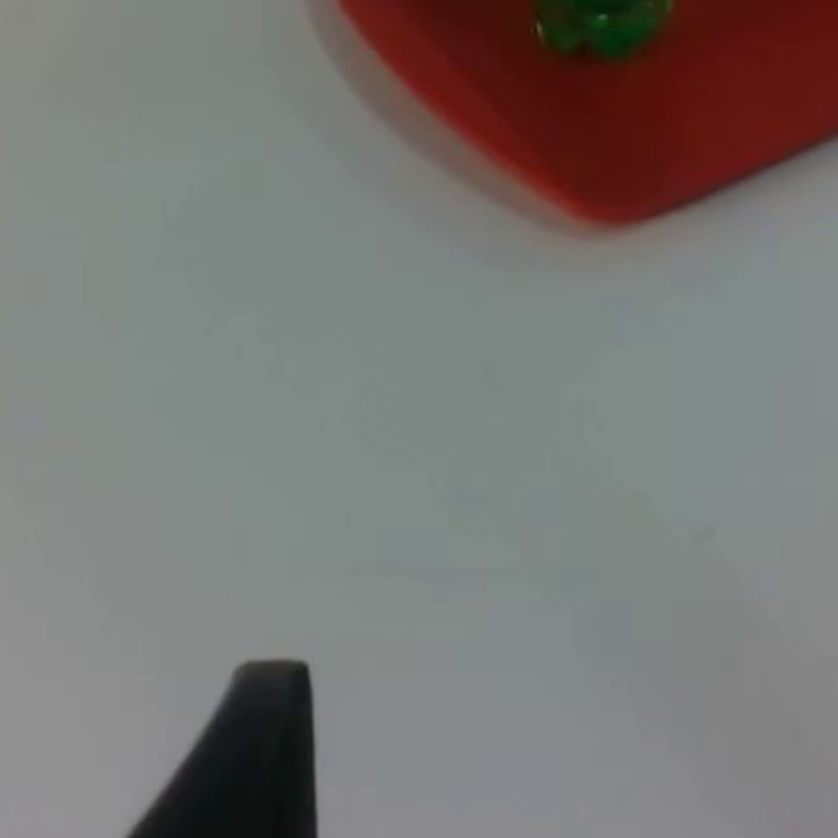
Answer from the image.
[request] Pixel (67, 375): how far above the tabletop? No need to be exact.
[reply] 0 centimeters
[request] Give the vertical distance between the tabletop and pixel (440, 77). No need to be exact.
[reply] 2 centimeters
